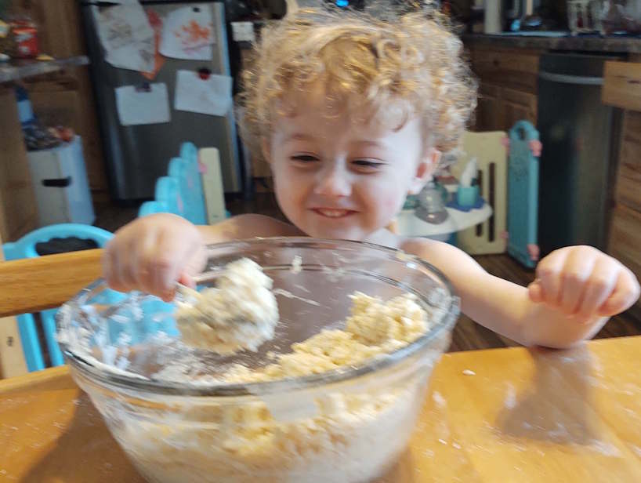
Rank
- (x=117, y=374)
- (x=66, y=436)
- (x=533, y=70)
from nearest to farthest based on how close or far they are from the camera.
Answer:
(x=117, y=374)
(x=66, y=436)
(x=533, y=70)

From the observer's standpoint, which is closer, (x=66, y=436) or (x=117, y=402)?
(x=117, y=402)

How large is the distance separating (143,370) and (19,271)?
0.94ft

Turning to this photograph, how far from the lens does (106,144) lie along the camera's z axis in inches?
136

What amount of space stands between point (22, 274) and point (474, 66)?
9.84 feet

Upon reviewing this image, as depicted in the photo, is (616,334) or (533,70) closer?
(616,334)

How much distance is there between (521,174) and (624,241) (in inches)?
21.7

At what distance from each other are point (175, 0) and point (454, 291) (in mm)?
3235

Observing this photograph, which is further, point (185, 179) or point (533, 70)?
point (533, 70)

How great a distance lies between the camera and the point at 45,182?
2.89 metres

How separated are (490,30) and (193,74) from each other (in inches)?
64.1

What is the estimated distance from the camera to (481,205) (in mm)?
2375

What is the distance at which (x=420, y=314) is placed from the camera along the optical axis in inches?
18.9

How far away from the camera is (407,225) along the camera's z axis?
7.21 ft

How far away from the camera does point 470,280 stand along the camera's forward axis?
2.64ft

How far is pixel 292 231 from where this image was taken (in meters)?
1.01

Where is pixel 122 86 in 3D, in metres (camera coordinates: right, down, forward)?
(-1.10, -0.86, 3.36)

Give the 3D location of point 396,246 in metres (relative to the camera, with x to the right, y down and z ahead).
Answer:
(0.13, 0.01, 0.99)

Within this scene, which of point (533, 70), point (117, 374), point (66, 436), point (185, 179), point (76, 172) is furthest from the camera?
point (76, 172)

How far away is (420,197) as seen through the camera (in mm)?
2297

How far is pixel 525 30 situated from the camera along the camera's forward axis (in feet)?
10.2

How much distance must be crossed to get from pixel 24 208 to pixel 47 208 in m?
0.22

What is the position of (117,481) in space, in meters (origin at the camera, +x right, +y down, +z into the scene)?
(-0.15, 0.18, 0.44)
